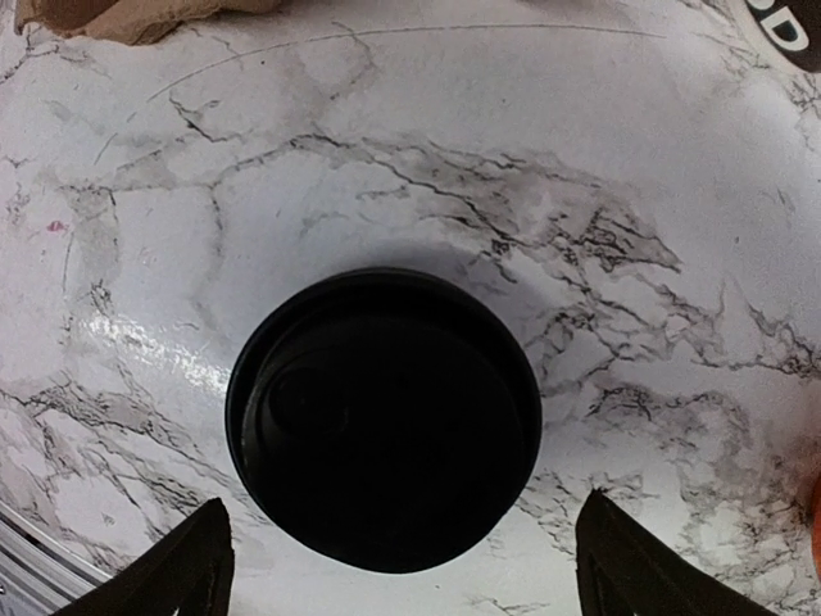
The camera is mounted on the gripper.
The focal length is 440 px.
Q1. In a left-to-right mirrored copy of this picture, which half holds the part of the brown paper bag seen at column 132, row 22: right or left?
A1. Right

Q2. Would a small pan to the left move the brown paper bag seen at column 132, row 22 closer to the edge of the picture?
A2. No

